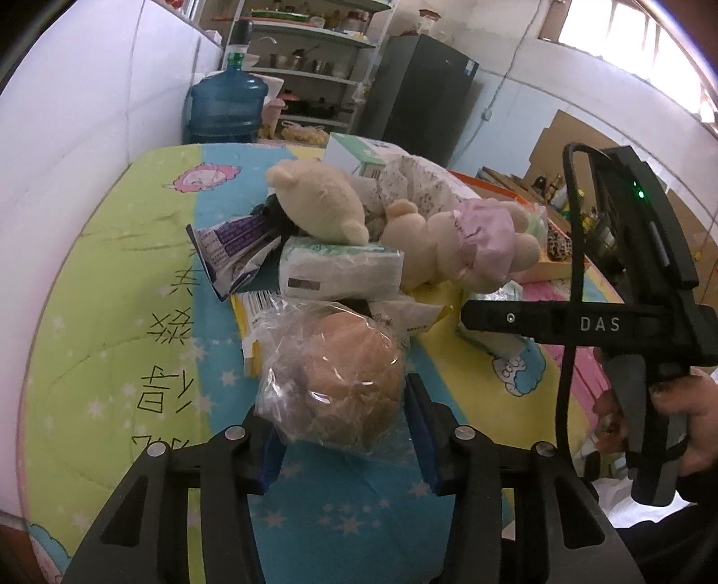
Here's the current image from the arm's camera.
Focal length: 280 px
[request] Report the depth value at the point at (x=543, y=174). Reply in plain English.
[reply] From the viewpoint of this photo, the point at (x=543, y=174) is 134.9 cm away.
[request] Report the depth value at the point at (x=527, y=149). Reply in plain English.
[reply] From the viewpoint of this photo, the point at (x=527, y=149) is 141.6 cm away.
[request] Report the depth value at the point at (x=159, y=424). Reply in plain English.
[reply] From the viewpoint of this photo, the point at (x=159, y=424) is 9.5 cm away.
